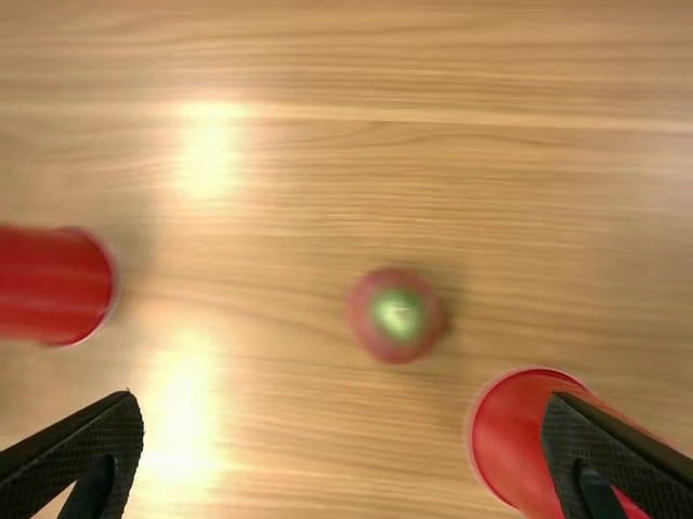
1. Compare the depth of the spot at pixel 114,93 and the spot at pixel 616,293; which is closer to the camera? Answer in a sentence.
I'd say the spot at pixel 616,293.
2. Distance of the spot at pixel 671,94 from the lens (meters)? Tell me briefly.
Around 0.312 m.
3. Please report the distance between the lens and the spot at pixel 57,162. Measure in meters. Tell me briefly.
About 0.348 m.
4. For this image, determine the depth of the spot at pixel 485,63. Measure in meters. Answer in a sentence.
It's about 0.328 m away.
